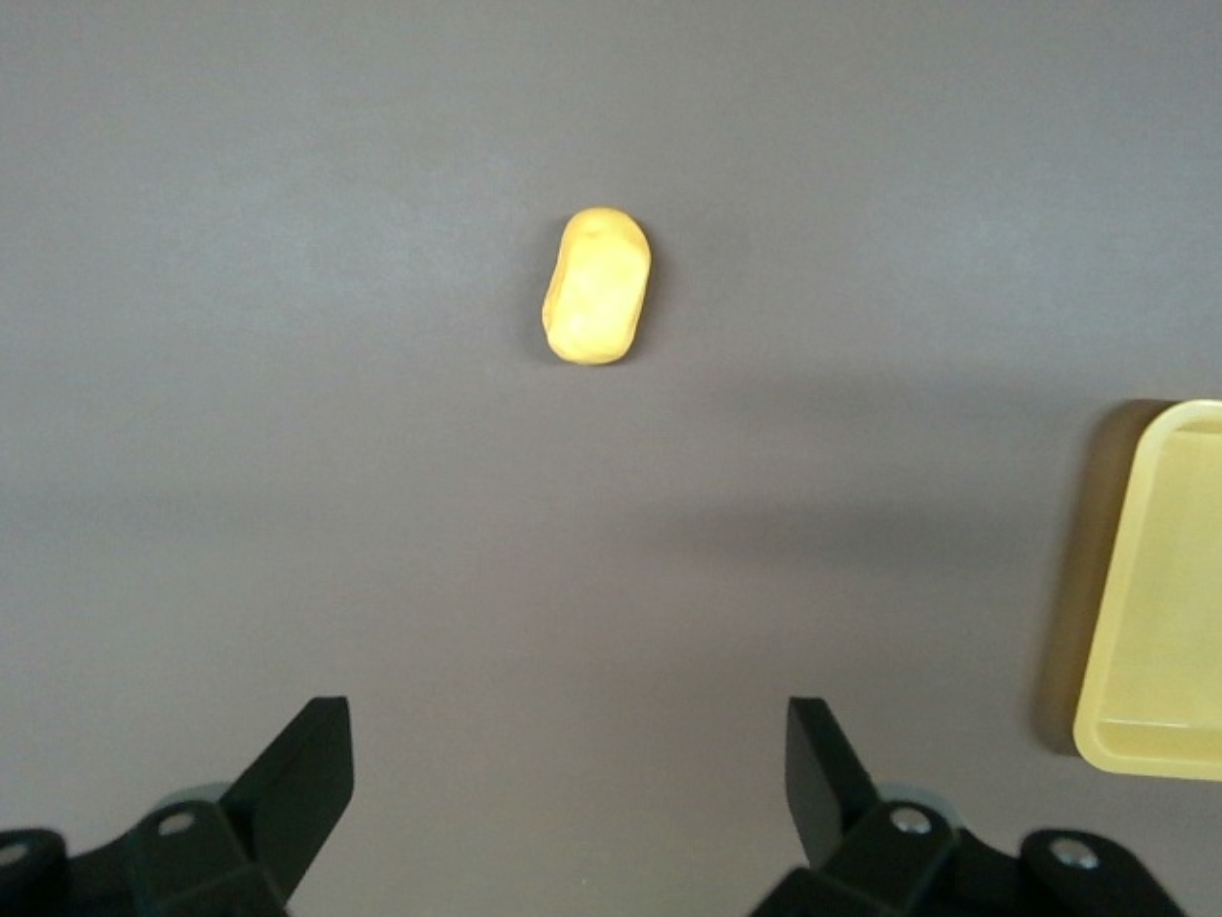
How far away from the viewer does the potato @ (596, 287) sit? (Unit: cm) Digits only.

41.9

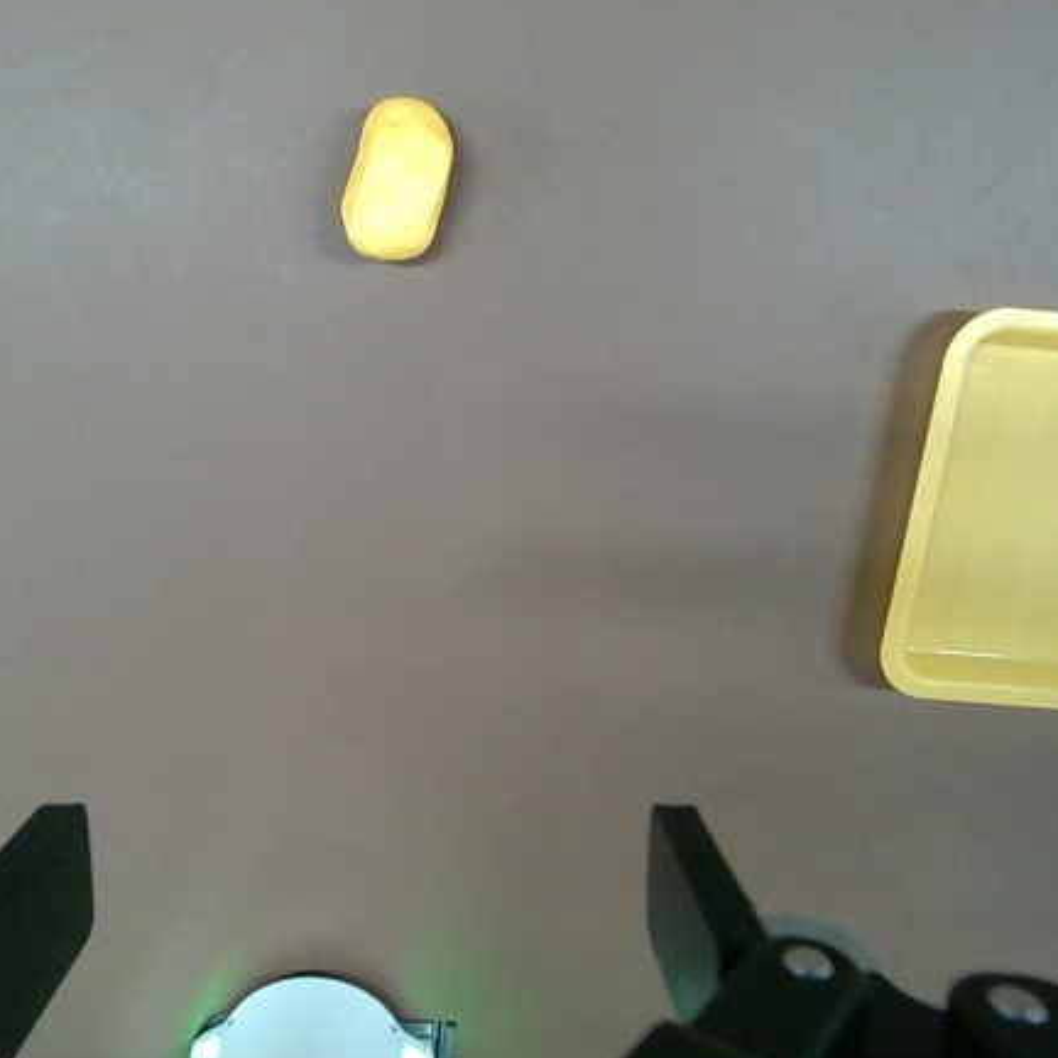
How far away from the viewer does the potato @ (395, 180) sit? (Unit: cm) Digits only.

53.7

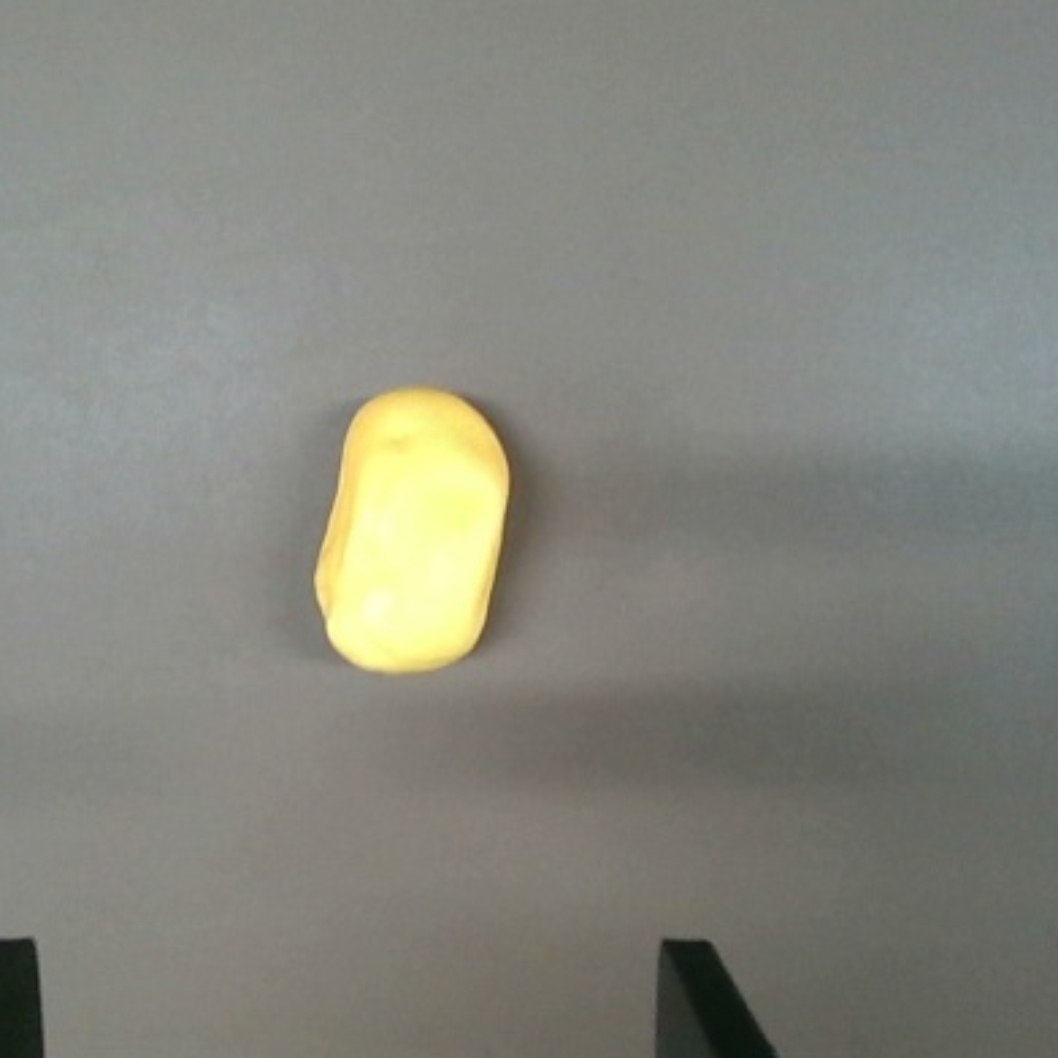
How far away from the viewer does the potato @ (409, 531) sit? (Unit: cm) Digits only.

31.4

